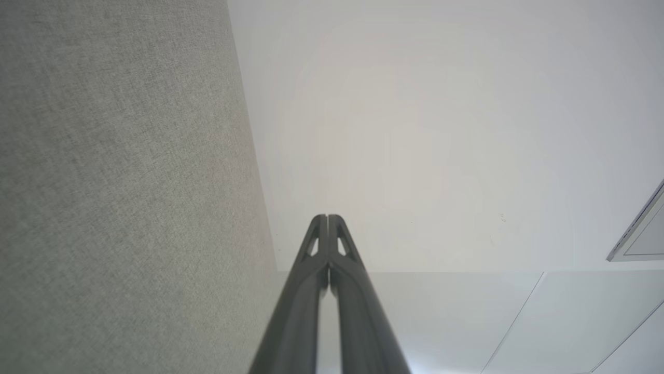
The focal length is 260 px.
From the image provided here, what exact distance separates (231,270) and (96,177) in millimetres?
199

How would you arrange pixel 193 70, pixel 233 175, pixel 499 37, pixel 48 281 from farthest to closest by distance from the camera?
pixel 499 37, pixel 233 175, pixel 193 70, pixel 48 281

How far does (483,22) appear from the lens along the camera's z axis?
40.6cm

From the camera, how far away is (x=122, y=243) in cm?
15.5

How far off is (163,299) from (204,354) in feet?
0.329

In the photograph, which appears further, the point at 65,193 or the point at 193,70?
the point at 193,70

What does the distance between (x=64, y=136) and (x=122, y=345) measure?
0.133m

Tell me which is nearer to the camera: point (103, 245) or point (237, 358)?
point (103, 245)

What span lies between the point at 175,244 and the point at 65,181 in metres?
0.095

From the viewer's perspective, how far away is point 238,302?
12.75 inches

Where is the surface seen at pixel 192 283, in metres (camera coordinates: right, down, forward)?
(-0.123, 0.095, 0.225)

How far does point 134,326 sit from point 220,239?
4.61 inches

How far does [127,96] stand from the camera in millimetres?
159

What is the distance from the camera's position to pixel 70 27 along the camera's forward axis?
0.123m

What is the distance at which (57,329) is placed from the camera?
0.118 metres

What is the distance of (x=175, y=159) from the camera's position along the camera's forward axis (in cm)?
20.4

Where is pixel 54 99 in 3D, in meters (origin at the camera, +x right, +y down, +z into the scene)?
(-0.133, -0.037, 0.117)

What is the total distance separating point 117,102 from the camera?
15.2cm

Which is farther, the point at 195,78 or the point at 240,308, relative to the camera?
the point at 240,308

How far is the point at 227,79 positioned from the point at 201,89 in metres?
0.072

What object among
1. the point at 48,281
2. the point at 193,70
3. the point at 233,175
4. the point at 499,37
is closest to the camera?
the point at 48,281

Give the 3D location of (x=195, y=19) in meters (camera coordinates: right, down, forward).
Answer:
(-0.129, -0.150, 0.241)

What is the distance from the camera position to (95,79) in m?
0.137
